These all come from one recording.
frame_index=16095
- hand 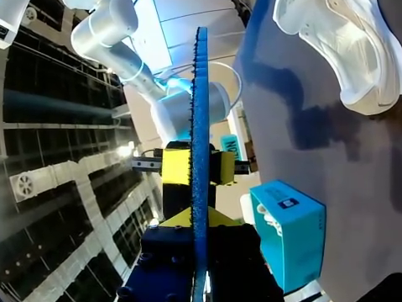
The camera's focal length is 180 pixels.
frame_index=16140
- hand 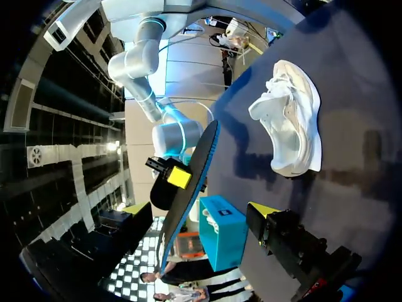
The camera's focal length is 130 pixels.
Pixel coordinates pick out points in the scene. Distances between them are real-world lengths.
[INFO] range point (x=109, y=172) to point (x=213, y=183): 23.0 ft
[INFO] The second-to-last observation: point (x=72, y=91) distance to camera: 14.4 ft
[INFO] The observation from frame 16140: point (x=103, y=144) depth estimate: 17.0 ft
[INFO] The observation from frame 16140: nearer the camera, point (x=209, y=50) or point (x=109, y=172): point (x=209, y=50)
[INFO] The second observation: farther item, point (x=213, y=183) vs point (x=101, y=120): point (x=101, y=120)
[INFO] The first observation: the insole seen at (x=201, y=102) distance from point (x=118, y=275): 23.0 ft
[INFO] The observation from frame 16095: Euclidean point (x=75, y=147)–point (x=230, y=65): 16.3 ft
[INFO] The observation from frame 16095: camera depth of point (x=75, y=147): 14.6 ft
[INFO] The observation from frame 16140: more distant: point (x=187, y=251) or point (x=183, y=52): point (x=187, y=251)
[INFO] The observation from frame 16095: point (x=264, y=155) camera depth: 2.8 ft
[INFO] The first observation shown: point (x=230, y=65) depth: 6.7 ft
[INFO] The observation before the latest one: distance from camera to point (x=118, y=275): 15.3 ft
